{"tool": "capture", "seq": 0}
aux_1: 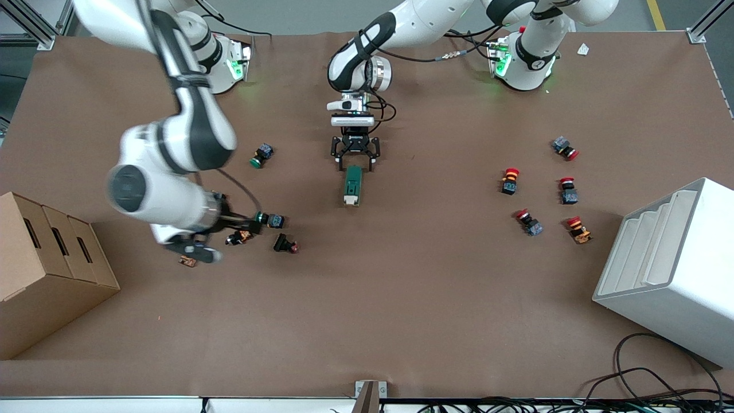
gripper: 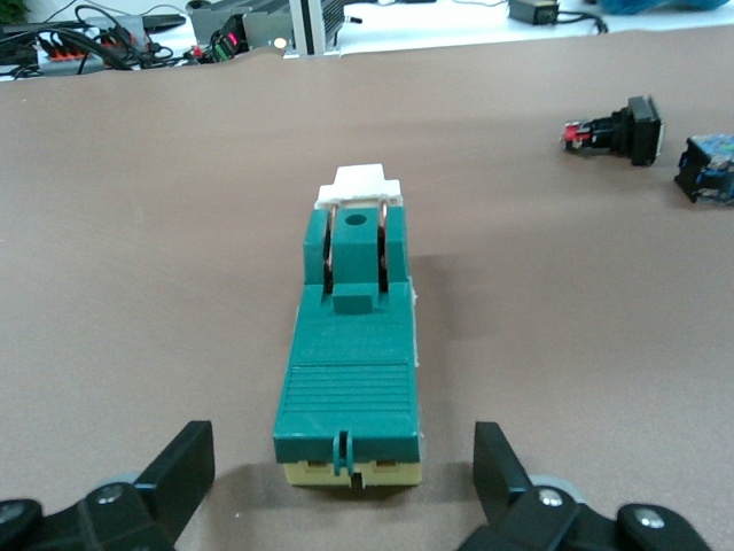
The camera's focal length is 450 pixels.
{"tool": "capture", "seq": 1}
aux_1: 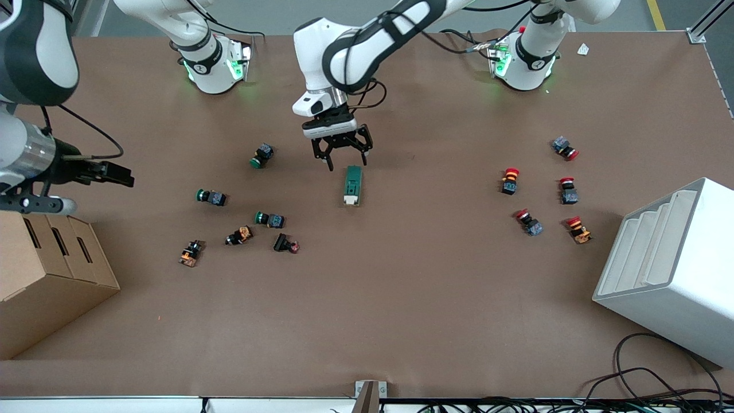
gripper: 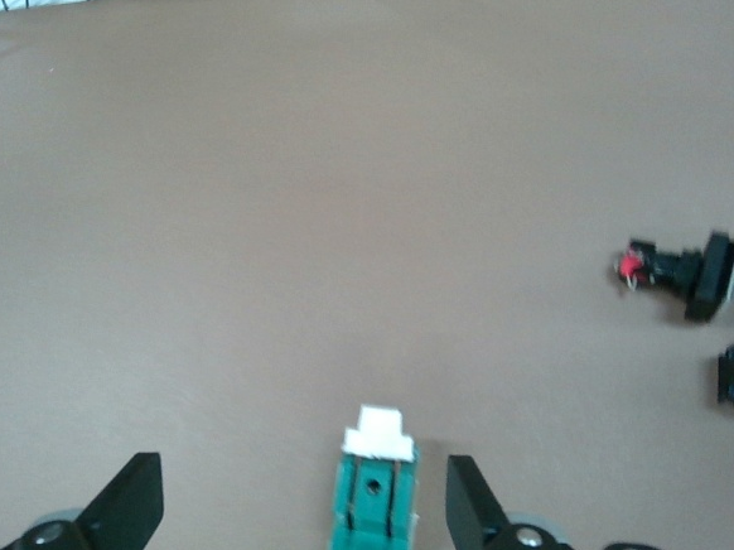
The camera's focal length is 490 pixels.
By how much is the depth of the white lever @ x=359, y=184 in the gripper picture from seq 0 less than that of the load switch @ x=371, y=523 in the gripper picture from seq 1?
0.05 m

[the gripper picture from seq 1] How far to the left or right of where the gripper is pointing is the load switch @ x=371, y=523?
Right: 0.03 m

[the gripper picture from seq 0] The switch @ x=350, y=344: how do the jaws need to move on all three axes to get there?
Right: 0.00 m, up: 0.04 m and back: 0.01 m

